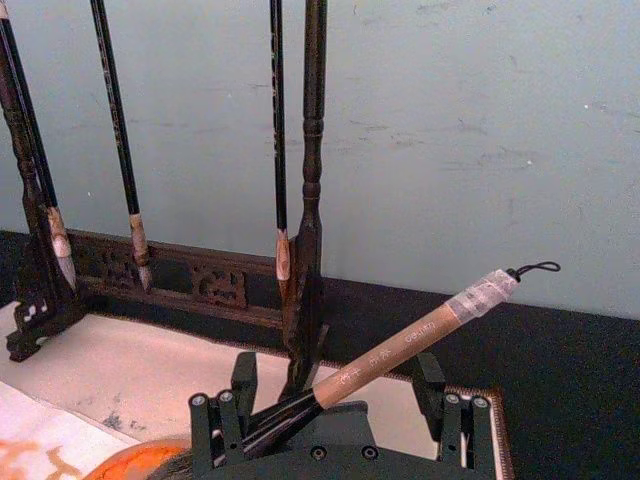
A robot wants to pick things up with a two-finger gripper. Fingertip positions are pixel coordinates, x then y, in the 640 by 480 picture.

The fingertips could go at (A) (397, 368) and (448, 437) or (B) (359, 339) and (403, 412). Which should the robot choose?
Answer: B

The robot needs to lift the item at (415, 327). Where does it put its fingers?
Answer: [[367, 344], [405, 394]]

